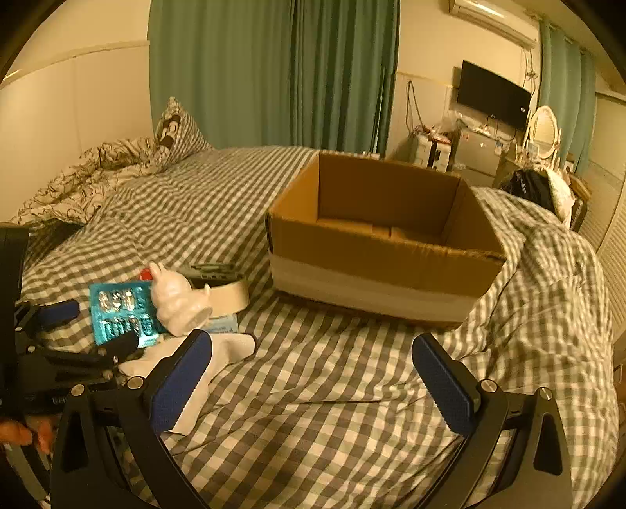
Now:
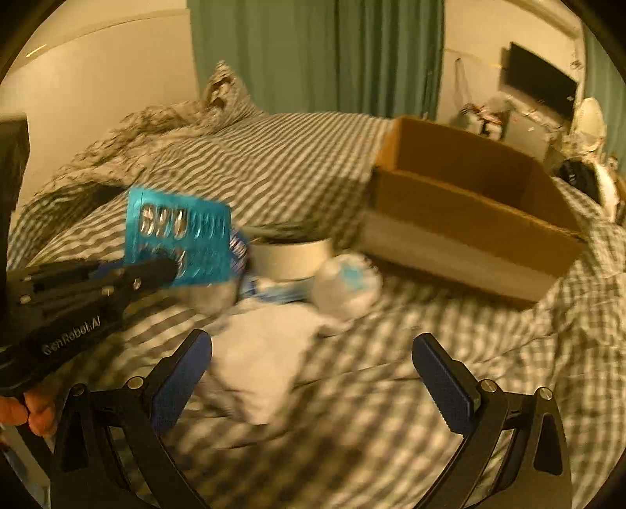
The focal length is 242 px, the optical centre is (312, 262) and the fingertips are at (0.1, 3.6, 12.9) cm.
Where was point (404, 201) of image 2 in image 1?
[295, 245]
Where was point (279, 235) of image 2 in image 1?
[205, 276]
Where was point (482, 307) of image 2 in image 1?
[396, 332]
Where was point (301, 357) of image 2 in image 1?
[219, 383]
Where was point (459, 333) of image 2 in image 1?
[371, 359]
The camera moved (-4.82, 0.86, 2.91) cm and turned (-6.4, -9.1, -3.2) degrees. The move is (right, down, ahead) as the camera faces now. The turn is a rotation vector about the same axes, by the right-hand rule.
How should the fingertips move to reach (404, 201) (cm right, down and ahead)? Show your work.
Same point in image 1: (295, 245)
Lens distortion: too large to triangulate
Depth by eye ≈ 16.7 cm
Right of the camera ≈ 6.8 cm
Down from the camera ≈ -4.5 cm
Offset = (right, down, depth) - fingertips = (6.8, -4.5, 16.7) - (0.1, 3.6, 12.9) = (6.7, -8.1, 3.8) cm
Between the fingers? no
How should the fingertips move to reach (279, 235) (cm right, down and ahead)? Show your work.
Same point in image 1: (205, 276)
Lens distortion: too large to triangulate
Depth by eye ≈ 24.9 cm
Right of the camera = (x - centre x) * depth / focal length = (279 - 312) * 24.9 / 242 = -3.4 cm
Down from the camera = (y - centre y) * depth / focal length = (235 - 262) * 24.9 / 242 = -2.8 cm
Offset = (right, down, depth) - fingertips = (-3.4, -2.8, 24.9) - (0.1, 3.6, 12.9) = (-3.5, -6.4, 12.0) cm
Between the fingers? no
